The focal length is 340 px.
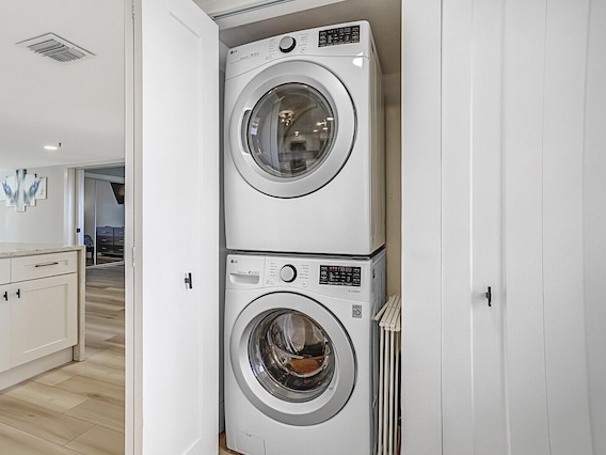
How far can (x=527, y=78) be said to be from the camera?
1103 millimetres

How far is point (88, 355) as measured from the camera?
186 cm

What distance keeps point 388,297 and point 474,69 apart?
130 centimetres

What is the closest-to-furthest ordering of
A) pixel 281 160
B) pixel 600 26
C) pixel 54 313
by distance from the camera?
pixel 600 26 < pixel 281 160 < pixel 54 313

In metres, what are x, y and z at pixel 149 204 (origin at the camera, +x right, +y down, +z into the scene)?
(-0.53, -0.08, 1.17)

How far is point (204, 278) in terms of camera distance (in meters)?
1.51

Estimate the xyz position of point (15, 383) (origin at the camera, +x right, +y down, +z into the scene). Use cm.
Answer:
(-173, 94, 203)

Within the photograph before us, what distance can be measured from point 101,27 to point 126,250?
3.72 ft

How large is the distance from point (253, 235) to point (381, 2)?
4.07 feet

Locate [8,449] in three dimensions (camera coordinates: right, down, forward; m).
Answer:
(-1.33, 1.00, 1.53)

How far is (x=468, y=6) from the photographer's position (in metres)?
1.19

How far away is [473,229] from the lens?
119 cm

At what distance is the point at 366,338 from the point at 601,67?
113cm

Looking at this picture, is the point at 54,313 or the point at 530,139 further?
the point at 54,313

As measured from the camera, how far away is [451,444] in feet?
3.99

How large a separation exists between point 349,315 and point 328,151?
27.6 inches

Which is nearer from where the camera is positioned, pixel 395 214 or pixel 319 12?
pixel 319 12

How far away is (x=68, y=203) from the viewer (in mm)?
1616

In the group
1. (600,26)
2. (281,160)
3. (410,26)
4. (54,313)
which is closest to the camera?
(600,26)

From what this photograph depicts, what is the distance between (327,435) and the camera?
57.2 inches

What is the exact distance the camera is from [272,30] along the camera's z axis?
1889mm

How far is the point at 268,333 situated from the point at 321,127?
0.99 metres

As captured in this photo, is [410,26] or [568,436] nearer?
[568,436]
